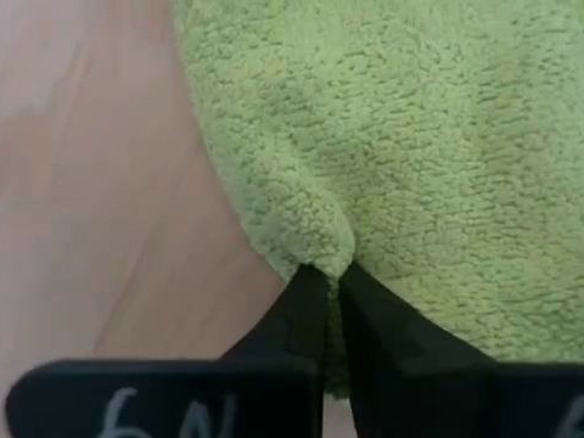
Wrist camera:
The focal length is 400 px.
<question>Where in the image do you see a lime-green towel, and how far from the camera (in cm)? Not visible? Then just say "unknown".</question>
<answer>444,170, 11 cm</answer>
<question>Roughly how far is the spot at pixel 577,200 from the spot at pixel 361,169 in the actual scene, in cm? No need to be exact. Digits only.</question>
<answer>5</answer>
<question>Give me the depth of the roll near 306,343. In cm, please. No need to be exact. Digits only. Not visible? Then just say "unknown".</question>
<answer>unknown</answer>
